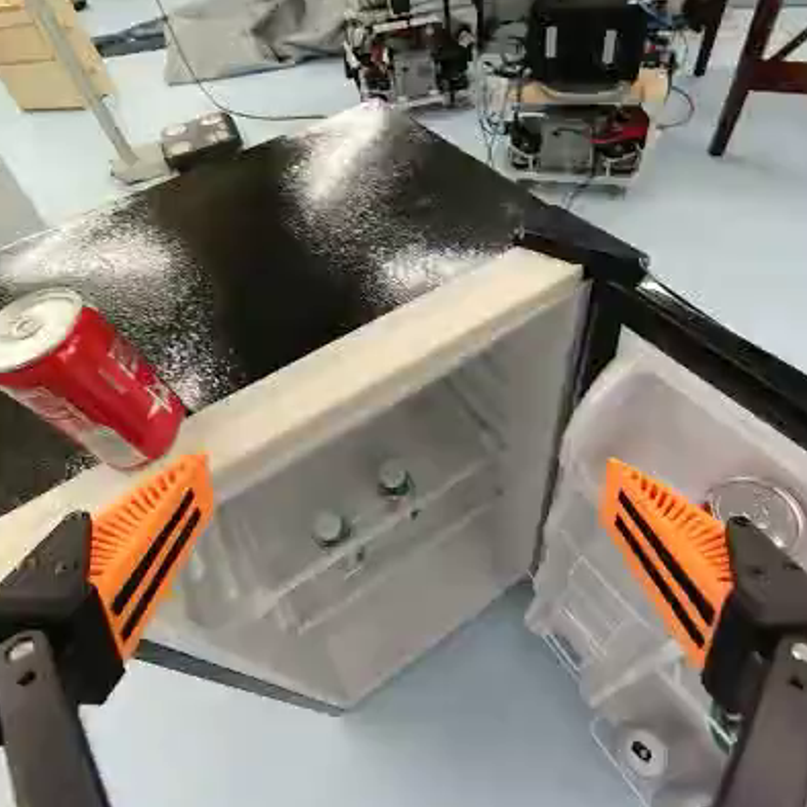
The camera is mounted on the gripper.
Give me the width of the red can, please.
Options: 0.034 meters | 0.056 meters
0.056 meters

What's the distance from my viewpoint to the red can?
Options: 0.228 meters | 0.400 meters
0.228 meters

